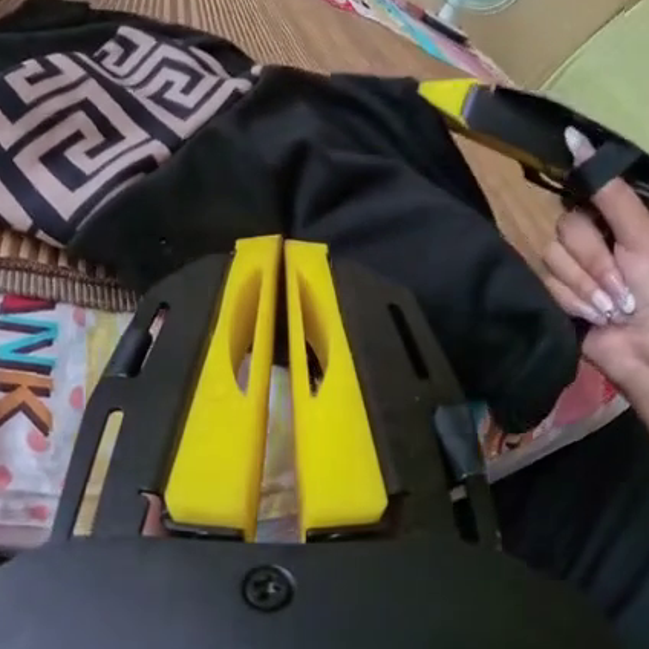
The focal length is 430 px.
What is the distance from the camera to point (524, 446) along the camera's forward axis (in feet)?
1.24

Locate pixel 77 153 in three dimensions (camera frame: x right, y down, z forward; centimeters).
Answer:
(-11.8, -7.8, 17.3)

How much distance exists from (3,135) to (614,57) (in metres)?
2.91

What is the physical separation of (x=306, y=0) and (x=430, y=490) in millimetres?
987

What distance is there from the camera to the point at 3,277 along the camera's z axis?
158mm

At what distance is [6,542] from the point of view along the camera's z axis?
0.16 meters

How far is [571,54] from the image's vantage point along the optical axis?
2059 mm

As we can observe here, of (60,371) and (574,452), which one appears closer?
(60,371)

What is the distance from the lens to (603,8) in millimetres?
1777

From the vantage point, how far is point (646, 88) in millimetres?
1781

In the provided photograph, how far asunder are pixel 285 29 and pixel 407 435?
0.67 meters

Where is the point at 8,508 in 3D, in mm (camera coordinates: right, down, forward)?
(-132, 86, 149)

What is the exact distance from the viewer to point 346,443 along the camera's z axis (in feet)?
0.25

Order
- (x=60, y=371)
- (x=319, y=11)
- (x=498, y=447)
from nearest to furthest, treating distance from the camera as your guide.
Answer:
(x=60, y=371)
(x=498, y=447)
(x=319, y=11)

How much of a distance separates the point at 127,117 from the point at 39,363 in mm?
131

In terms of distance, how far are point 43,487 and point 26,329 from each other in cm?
6.8

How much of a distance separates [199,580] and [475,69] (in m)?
1.54

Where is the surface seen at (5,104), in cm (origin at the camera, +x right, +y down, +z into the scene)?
(-14.7, -9.6, 14.7)

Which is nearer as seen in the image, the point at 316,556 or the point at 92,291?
the point at 316,556

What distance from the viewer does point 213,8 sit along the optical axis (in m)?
0.47

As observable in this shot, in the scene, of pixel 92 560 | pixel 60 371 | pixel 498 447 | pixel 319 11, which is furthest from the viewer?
pixel 319 11

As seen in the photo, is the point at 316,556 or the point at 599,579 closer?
the point at 316,556

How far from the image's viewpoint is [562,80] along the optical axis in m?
2.15
